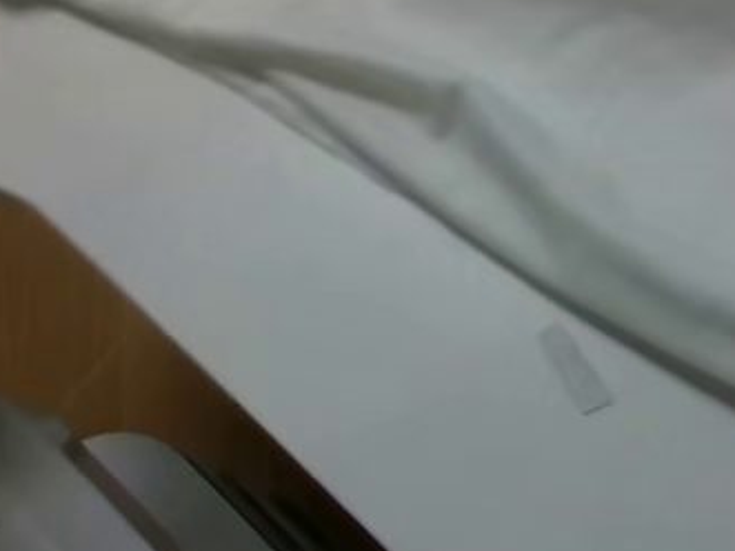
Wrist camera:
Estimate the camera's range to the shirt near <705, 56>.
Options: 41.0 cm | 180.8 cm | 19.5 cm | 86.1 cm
41.0 cm
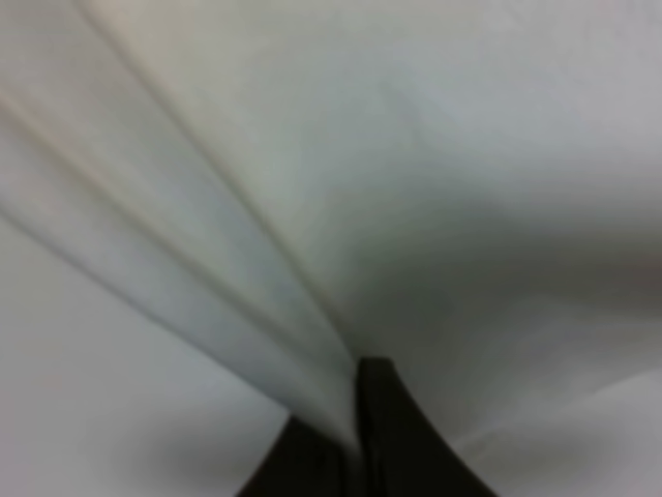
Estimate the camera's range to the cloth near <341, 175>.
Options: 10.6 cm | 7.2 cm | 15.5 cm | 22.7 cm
15.5 cm
